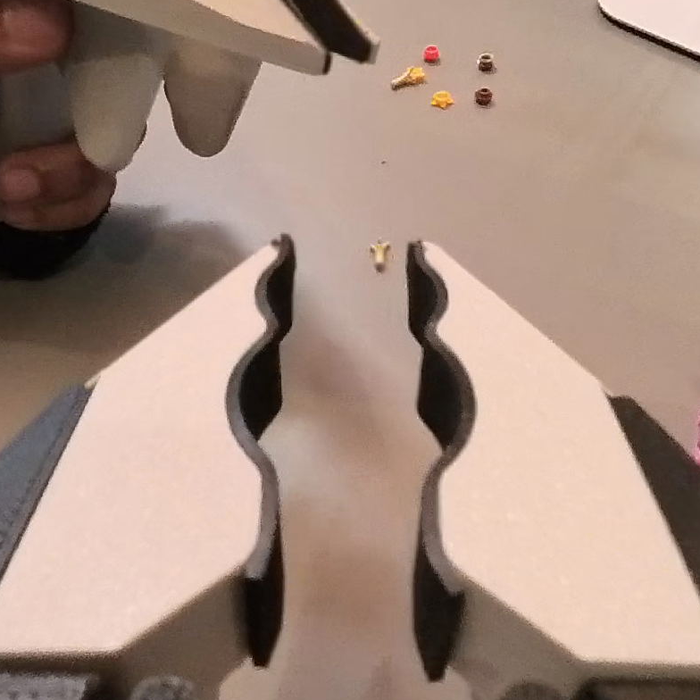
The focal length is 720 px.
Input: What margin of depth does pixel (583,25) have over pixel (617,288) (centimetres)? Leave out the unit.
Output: 11.1
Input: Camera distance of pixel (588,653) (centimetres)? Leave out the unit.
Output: 6.5
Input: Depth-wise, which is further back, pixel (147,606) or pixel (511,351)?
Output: pixel (511,351)
